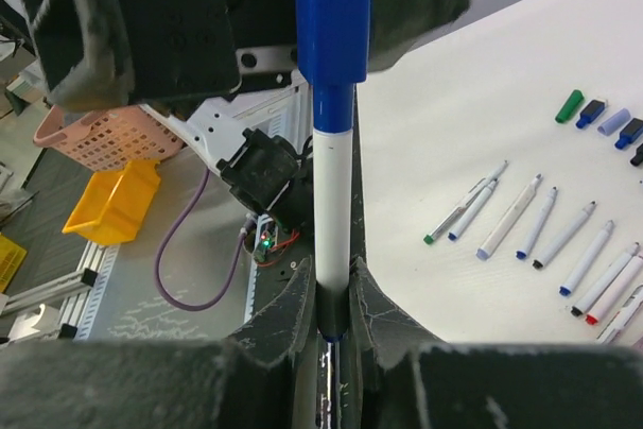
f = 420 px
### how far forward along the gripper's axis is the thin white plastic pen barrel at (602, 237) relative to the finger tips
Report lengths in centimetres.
Around 13.8 centimetres

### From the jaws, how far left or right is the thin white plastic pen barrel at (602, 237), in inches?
9.5 inches right

